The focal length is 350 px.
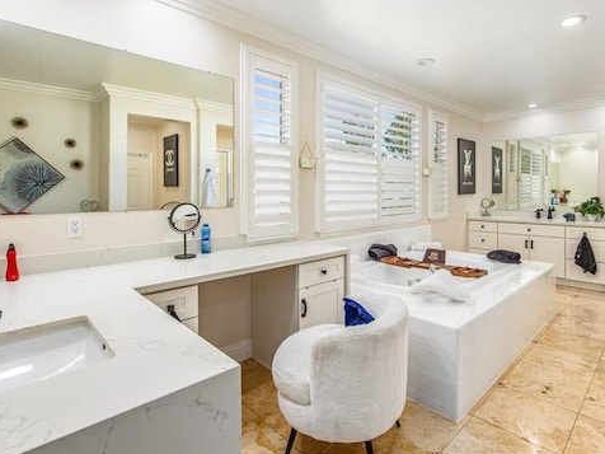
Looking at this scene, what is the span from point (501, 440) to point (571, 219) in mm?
4083

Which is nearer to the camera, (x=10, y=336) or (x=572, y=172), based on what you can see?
(x=10, y=336)

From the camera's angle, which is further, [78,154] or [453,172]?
[453,172]

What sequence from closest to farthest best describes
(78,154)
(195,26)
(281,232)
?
(78,154)
(195,26)
(281,232)

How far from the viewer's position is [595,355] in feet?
9.13

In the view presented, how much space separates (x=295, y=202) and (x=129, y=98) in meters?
1.40

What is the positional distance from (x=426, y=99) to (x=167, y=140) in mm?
3365

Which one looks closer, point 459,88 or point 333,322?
point 333,322

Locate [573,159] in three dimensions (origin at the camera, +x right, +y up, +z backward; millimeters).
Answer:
(3755, 939, -4873)

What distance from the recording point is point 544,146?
16.8 feet

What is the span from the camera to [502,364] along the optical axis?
251 centimetres

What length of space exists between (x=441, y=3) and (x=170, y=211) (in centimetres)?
225

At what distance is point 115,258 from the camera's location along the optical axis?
2001 millimetres

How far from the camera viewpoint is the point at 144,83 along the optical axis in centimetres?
207

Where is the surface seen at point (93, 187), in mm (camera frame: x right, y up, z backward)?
(-1162, 221, -1933)

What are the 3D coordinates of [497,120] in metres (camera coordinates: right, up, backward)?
(3.03, 1.67, -5.45)

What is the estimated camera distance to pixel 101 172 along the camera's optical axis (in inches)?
77.0

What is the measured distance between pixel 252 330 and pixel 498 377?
5.83 feet

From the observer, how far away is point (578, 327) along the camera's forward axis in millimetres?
3349

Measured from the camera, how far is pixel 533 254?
479 centimetres

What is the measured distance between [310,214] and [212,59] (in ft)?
4.66

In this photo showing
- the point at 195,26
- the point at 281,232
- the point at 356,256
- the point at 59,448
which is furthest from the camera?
the point at 356,256

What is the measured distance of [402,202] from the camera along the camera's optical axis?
408 centimetres
